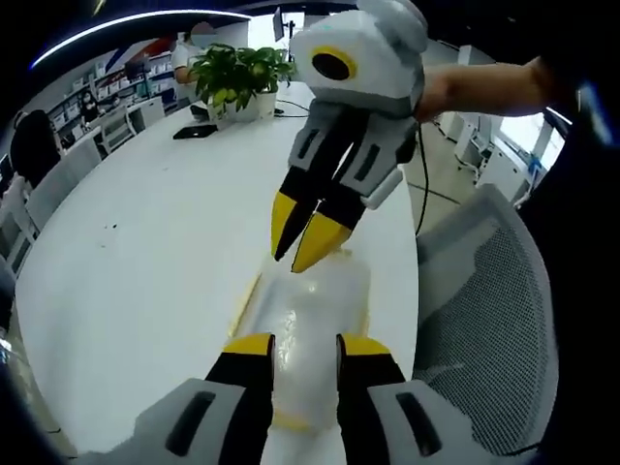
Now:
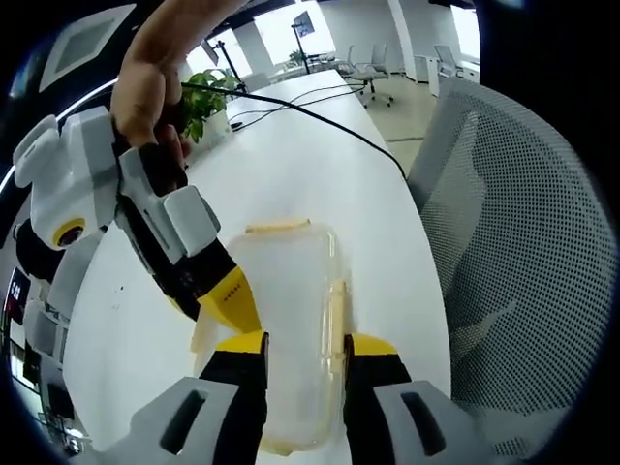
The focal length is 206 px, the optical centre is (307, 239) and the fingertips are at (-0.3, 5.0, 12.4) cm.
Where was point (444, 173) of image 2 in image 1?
[446, 249]
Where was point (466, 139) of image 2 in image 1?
[479, 235]
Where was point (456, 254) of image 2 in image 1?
[430, 307]
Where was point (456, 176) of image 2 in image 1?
[455, 256]
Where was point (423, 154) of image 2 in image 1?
[441, 228]
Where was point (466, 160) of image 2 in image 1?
[470, 248]
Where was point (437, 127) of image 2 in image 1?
[462, 215]
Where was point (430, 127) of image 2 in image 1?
[456, 212]
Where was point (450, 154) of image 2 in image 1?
[460, 239]
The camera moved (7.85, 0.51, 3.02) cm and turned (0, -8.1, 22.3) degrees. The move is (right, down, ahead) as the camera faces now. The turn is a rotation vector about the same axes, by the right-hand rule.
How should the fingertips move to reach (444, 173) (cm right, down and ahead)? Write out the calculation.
Same point in image 1: (446, 249)
Lens distortion: too large to triangulate
Estimated depth: about 20.7 cm
Right of the camera: about 17.3 cm
Down from the camera: about -8.3 cm
Offset = (right, down, depth) - fingertips = (17.3, -8.3, 20.7) - (-0.3, 5.0, 12.4) = (17.6, -13.3, 8.3) cm
Is that point where the fingertips would close? no
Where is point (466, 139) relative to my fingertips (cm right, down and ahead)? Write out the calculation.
Same point in image 1: (479, 235)
Lens distortion: too large to triangulate
Estimated depth: about 15.2 cm
Right of the camera: about 17.3 cm
Down from the camera: about -11.0 cm
Offset = (right, down, depth) - fingertips = (17.3, -11.0, 15.2) - (-0.3, 5.0, 12.4) = (17.6, -16.0, 2.8) cm
Is that point where the fingertips would close? no
